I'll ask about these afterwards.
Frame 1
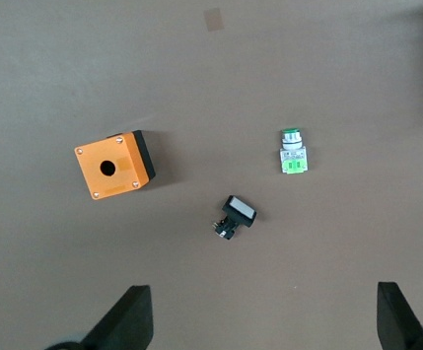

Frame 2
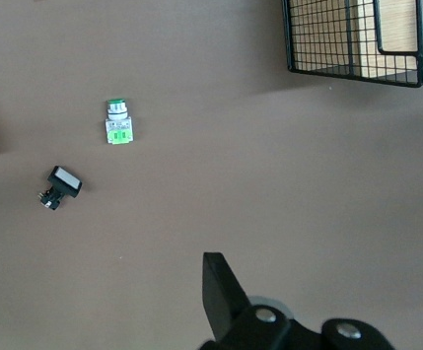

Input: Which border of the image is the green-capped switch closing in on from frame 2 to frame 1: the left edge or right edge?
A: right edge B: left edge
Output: A: right edge
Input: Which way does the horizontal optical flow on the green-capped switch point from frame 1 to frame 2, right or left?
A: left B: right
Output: A: left
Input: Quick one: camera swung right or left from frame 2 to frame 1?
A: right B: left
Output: B: left
